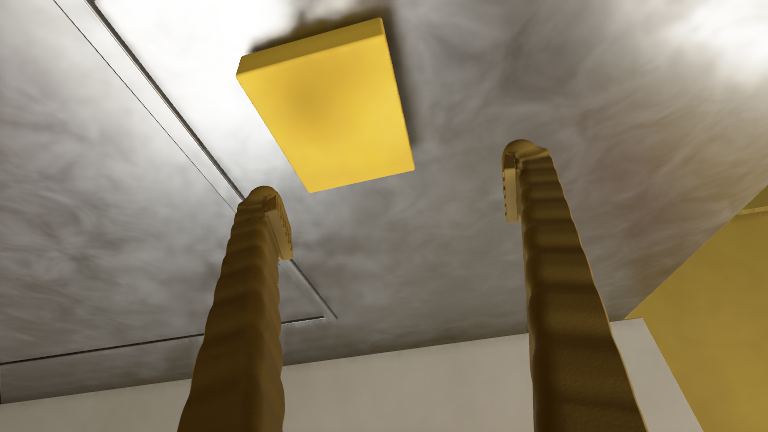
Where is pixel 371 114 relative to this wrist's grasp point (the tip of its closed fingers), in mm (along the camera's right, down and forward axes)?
(-14, -57, 20)

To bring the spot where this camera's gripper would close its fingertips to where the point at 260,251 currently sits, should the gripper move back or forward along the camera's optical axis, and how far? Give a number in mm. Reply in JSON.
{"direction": "back", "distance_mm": 77}

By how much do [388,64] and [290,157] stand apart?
107mm

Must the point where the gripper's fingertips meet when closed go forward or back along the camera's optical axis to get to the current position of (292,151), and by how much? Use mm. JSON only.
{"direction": "forward", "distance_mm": 41}

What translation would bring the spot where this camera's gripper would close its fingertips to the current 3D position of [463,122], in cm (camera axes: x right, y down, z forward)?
(6.2, -6.3, 6.4)

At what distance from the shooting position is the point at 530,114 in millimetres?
296

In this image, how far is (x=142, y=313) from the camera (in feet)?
1.775

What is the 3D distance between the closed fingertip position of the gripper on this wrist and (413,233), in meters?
0.199

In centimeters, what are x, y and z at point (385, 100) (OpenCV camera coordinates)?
(0.1, -8.0, 24.5)

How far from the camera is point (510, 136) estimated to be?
0.314 m

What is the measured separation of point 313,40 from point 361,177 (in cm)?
11.5

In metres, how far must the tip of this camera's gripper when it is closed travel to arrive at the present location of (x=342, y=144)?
0.067

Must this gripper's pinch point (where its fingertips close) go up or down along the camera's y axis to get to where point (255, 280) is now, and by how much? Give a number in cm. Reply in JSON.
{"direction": "down", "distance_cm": 4.0}

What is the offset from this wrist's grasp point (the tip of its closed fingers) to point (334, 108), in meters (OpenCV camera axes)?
(-0.040, -0.059, 0.013)

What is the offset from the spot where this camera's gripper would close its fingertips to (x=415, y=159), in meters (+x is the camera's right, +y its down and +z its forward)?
(0.024, -0.037, 0.094)

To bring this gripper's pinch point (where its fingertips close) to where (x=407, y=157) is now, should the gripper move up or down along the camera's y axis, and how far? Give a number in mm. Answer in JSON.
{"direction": "up", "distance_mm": 32}

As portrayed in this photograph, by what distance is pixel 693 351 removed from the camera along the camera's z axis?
4.734ft

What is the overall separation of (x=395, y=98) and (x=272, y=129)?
92mm

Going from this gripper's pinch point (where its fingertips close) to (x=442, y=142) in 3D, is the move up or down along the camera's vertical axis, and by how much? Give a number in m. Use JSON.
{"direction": "up", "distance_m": 0.050}

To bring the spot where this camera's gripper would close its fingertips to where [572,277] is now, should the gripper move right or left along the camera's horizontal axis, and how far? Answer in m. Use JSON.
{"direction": "right", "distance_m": 0.048}
